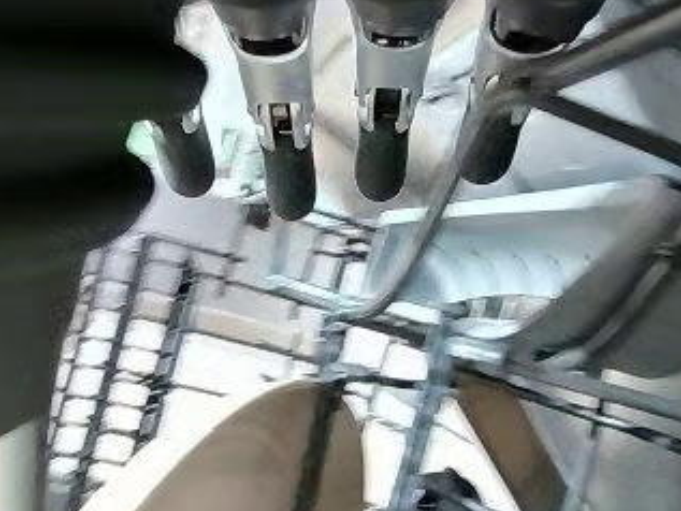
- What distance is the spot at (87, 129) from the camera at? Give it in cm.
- 5.6 centimeters
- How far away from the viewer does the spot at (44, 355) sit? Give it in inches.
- 2.5 inches
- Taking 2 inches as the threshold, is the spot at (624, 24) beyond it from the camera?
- Yes
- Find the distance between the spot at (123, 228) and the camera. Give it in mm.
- 63 millimeters
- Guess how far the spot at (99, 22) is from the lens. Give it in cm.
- 5.4 centimeters
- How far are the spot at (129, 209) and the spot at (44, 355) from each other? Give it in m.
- 0.017 meters
